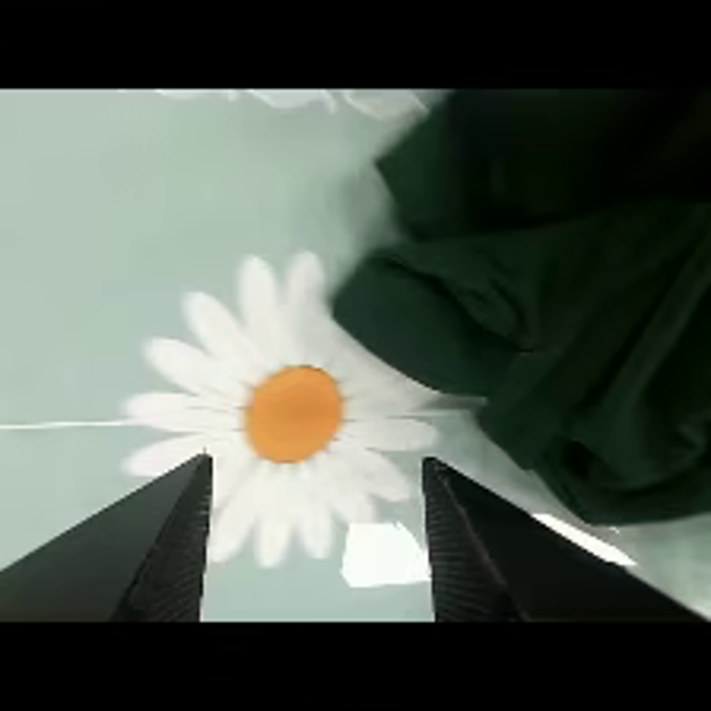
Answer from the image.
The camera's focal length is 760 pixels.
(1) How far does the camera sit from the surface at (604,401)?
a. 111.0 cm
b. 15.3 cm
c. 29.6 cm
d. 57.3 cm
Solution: c
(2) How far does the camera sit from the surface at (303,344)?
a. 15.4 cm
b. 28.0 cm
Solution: b
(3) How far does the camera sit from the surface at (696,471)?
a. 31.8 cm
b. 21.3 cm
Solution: a
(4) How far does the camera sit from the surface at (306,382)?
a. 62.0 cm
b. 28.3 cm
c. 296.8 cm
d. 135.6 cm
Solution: b
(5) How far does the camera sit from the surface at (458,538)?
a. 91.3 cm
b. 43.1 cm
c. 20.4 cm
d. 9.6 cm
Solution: d
